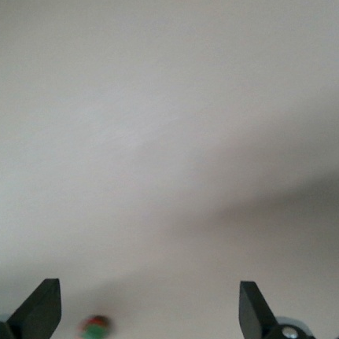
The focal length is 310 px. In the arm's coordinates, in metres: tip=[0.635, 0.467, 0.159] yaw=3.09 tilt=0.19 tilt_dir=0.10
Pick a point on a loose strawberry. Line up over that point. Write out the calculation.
Loose strawberry: at (94, 331)
Spot straight below the gripper: (190, 209)
Gap right in the image ~ -0.116 m
Gap up in the image ~ -0.154 m
Image right, in the arm's axes = (cos(yaw), sin(yaw)) = (cos(3.09), sin(3.09)) = (-0.999, 0.052)
Image up, in the arm's axes = (-sin(yaw), cos(yaw)) = (-0.052, -0.999)
Move = gap right * image right + gap up * image up = -0.116 * (-0.999, 0.052) + (-0.154) * (-0.052, -0.999) = (0.124, 0.148) m
Target = tip + move = (0.635, 0.467) + (0.124, 0.148) = (0.759, 0.615) m
Distance to move = sqrt(0.124**2 + 0.148**2) = 0.193 m
Lined up already (within 0.02 m)? 0.193 >= 0.02, so no
